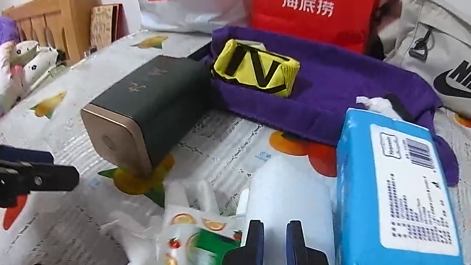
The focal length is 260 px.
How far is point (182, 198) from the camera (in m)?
0.207
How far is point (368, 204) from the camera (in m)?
0.157
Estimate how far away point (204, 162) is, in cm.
24.5
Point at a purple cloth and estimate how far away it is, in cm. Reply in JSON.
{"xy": [334, 74], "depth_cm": 39.5}
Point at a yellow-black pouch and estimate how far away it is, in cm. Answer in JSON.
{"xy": [247, 65], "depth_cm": 32.2}
